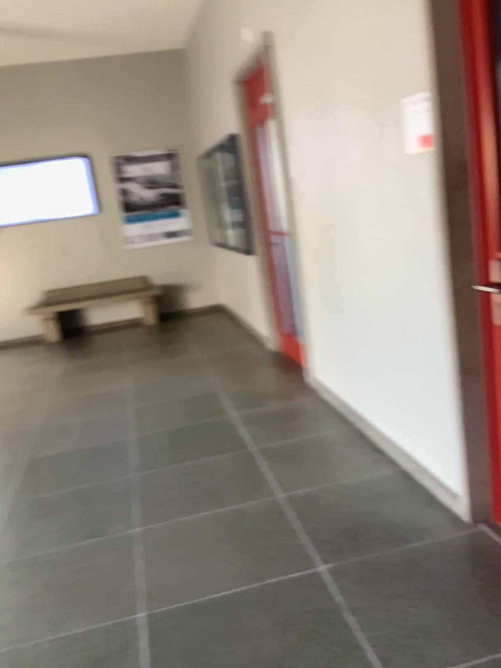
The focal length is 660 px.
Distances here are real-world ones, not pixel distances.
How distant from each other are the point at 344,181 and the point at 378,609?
6.93 feet

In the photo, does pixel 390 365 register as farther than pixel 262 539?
Yes

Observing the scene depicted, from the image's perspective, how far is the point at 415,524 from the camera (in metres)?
2.71

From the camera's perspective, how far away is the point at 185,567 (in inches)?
104

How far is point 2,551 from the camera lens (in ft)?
9.94

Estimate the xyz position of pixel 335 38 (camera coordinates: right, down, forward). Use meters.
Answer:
(0.42, -1.43, 3.22)

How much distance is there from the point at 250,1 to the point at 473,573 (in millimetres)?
3973

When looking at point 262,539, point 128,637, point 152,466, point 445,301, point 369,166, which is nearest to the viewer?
point 128,637

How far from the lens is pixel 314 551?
8.58 feet

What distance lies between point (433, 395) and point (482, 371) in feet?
1.12

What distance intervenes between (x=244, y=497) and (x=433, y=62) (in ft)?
6.77

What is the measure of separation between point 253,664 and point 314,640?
21 centimetres

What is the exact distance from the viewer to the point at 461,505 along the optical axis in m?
2.71

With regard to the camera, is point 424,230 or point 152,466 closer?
point 424,230

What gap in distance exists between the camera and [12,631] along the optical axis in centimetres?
242

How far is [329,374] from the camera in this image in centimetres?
431

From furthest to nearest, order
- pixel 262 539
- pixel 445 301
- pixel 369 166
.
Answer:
1. pixel 369 166
2. pixel 262 539
3. pixel 445 301

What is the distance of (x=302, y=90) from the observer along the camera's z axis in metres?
3.83

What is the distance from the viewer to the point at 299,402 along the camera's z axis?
4.49m

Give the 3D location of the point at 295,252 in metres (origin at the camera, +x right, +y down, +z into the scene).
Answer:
(0.32, -0.57, 4.63)

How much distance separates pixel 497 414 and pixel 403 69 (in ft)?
4.52

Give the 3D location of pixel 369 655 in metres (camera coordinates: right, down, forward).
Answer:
(0.36, 0.99, 2.00)

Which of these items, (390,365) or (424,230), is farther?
(390,365)
